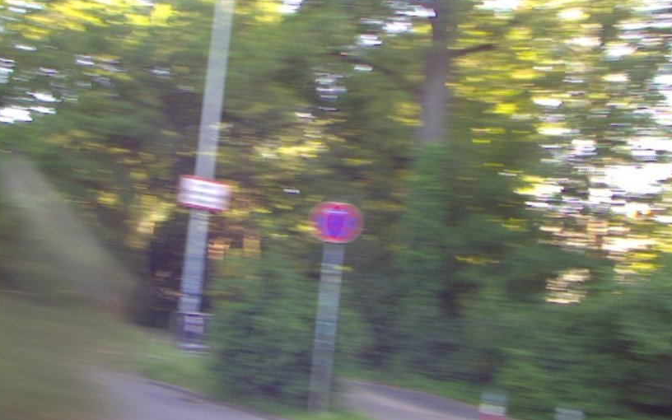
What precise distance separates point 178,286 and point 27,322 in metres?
22.3

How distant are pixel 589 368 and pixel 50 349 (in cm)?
1027

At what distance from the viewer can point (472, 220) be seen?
2173 cm

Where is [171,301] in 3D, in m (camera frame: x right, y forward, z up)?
(-7.51, 36.28, -3.97)

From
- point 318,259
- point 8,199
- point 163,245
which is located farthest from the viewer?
point 163,245

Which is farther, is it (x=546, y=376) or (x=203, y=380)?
(x=546, y=376)

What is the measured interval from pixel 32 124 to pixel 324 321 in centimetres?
1541

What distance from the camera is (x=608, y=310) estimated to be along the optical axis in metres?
16.2

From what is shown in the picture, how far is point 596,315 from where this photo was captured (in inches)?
712

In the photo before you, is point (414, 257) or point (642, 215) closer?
point (414, 257)

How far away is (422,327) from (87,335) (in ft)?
27.3

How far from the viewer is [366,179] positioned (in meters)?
30.6

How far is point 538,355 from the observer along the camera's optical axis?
1699cm

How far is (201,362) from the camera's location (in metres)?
15.5

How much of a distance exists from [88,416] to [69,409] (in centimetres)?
46

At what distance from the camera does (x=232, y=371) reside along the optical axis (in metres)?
12.9

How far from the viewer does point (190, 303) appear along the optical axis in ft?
111

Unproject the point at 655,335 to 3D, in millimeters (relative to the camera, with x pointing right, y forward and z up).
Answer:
(5722, 15589, -2242)

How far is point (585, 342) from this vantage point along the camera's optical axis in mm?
16963

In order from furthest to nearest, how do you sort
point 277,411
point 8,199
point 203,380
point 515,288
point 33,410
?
point 8,199
point 515,288
point 203,380
point 277,411
point 33,410

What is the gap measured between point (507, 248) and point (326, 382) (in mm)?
8768

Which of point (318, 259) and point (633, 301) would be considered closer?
point (633, 301)

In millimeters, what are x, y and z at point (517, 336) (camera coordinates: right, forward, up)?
(3778, 17728, -2601)
